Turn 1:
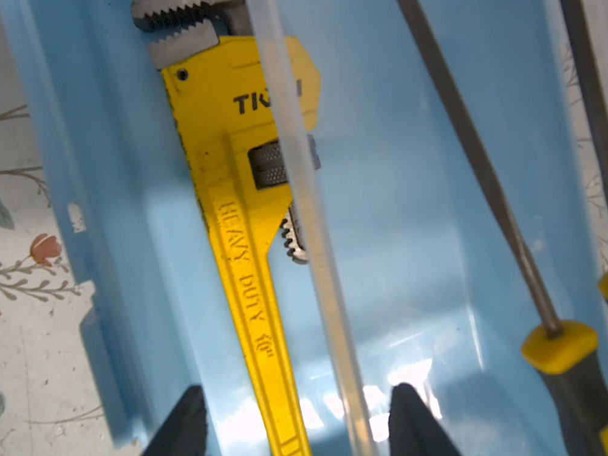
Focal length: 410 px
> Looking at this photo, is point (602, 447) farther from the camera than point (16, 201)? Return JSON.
{"estimate": false}
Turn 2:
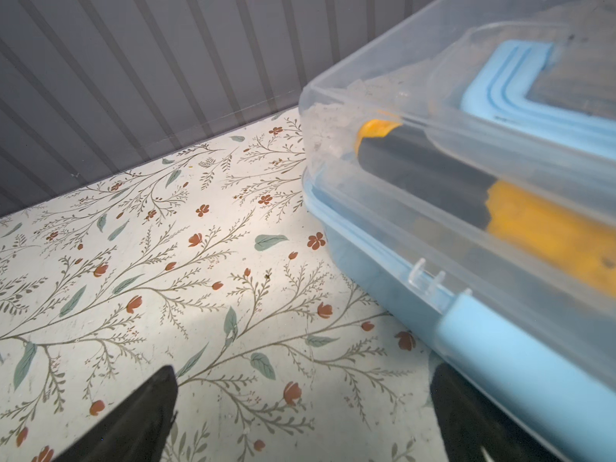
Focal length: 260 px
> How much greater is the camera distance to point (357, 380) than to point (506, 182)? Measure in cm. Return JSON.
{"estimate_cm": 7.3}
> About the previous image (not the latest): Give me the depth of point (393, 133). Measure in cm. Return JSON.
{"estimate_cm": 19.0}
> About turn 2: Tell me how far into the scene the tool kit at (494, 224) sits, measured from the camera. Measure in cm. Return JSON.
{"estimate_cm": 9.0}
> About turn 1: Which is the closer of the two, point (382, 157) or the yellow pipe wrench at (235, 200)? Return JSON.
{"estimate": "yellow pipe wrench at (235, 200)"}
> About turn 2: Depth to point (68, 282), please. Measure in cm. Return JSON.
{"estimate_cm": 26.8}
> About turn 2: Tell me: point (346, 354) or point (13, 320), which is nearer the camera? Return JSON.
{"estimate": "point (346, 354)"}
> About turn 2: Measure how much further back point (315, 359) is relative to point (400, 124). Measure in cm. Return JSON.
{"estimate_cm": 5.7}
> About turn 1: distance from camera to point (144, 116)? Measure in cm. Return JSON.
{"estimate_cm": 16.7}
